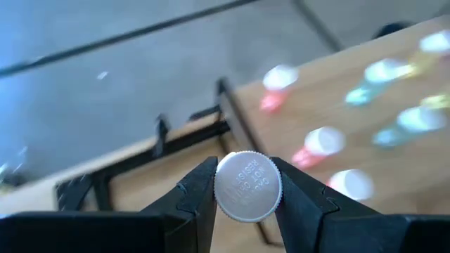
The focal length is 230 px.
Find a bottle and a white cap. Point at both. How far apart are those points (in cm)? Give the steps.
Bottle: pixel (420, 119), depth ≈ 22.4 cm
White cap: pixel (325, 140), depth ≈ 21.1 cm
Difference in the image plane ≈ 10.3 cm
Depth difference = 22.4 - 21.1 = 1.3 cm
Distance = √(difference in the image plane² + depth difference²) = √(10.3² + 1.3²) = 10.4 cm
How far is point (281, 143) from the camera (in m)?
0.271
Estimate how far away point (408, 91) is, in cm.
30.4
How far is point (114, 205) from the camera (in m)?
0.378
